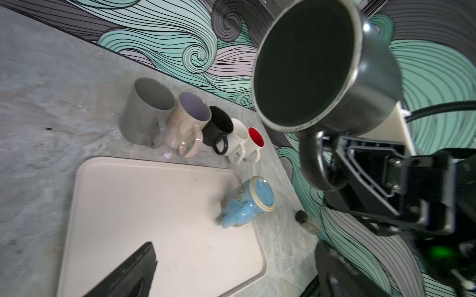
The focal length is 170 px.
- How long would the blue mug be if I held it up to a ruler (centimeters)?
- 13.9 centimeters.
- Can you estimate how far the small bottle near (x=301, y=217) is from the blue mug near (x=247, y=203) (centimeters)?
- 35.5 centimeters.
